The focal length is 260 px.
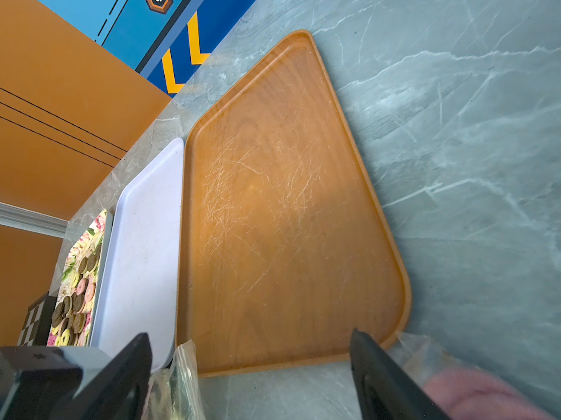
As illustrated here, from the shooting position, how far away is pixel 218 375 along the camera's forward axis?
0.219 m

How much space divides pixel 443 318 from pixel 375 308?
0.034m

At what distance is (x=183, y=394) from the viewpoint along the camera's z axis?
24.0cm

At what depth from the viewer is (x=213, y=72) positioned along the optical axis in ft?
1.406

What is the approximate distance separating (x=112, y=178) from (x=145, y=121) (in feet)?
0.532

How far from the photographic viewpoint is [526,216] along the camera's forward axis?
147 mm

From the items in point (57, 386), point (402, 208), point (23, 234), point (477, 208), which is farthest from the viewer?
point (23, 234)

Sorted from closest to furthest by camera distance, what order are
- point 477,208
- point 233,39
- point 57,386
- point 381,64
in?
point 57,386
point 477,208
point 381,64
point 233,39

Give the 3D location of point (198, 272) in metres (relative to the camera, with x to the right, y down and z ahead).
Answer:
(-0.094, 0.066, 0.284)

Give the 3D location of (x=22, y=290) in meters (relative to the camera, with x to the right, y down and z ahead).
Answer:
(-0.735, 0.216, 0.655)

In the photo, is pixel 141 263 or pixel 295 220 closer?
pixel 295 220

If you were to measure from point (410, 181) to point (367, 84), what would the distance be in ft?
0.312

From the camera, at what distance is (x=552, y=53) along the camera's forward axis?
160 millimetres

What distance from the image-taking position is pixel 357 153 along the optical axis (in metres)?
0.199

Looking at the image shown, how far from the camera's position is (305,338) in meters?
0.191

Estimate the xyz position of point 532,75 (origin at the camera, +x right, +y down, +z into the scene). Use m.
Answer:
(0.143, -0.073, 0.163)

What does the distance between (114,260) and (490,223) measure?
0.507m

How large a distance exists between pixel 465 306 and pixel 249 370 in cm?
15.0

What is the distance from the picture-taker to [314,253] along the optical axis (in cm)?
20.6

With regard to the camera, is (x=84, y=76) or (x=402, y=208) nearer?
(x=402, y=208)

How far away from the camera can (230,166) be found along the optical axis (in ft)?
1.012

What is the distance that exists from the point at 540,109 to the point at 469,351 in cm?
12.7
